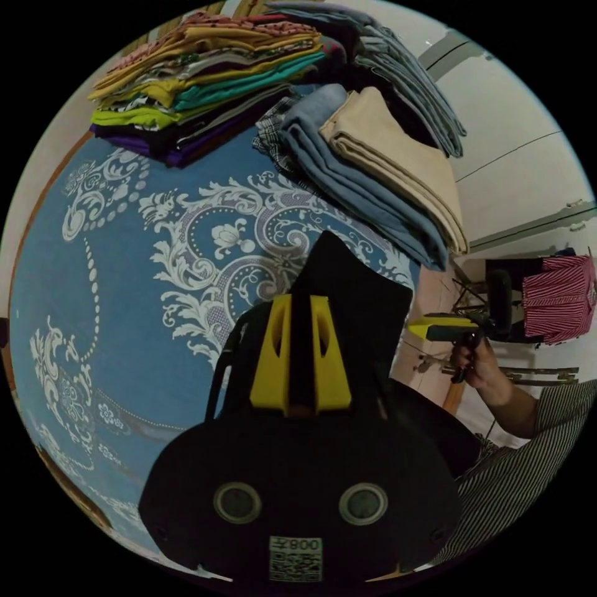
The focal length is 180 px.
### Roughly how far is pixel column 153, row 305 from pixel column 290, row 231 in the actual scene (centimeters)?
roughly 25.3 cm

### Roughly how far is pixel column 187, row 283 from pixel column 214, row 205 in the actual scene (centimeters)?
roughly 13.8 cm

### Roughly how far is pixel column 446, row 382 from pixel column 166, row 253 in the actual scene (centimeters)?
roughly 254.3 cm

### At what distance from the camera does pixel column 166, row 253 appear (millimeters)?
Depth: 217 mm.

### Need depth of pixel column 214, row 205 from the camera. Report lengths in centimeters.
The camera is 24.4 cm from pixel column 214, row 205.

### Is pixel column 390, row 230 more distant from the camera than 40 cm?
Nope

